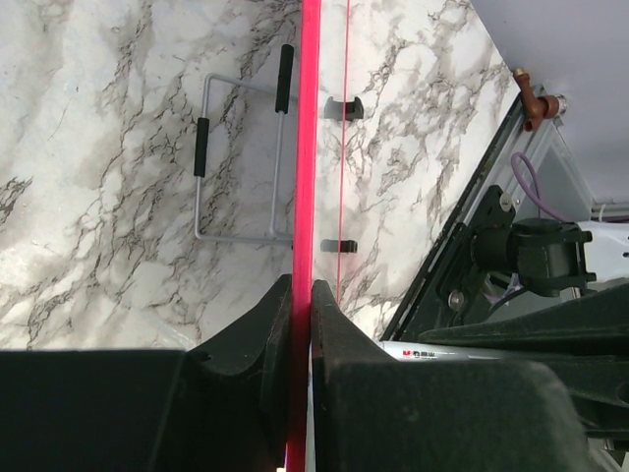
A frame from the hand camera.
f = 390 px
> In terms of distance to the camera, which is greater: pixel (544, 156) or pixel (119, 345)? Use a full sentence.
Seen from the camera, of pixel (544, 156) and pixel (119, 345) the further one is pixel (544, 156).
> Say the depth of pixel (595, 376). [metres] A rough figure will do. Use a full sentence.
The depth of pixel (595, 376) is 0.15 m.
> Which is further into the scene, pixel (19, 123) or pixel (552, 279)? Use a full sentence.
Of pixel (19, 123) and pixel (552, 279), the camera is farther from pixel (552, 279).
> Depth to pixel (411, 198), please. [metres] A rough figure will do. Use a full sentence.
In this image, the depth of pixel (411, 198) is roughly 0.50 m.
